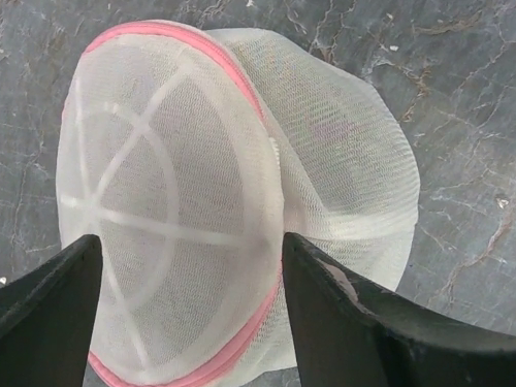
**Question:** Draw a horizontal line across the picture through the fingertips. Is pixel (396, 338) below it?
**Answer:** Yes

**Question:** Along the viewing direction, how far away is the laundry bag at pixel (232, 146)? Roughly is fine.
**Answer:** 16 centimetres

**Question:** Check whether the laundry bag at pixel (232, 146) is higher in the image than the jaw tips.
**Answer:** Yes

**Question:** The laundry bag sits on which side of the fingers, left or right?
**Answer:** Right

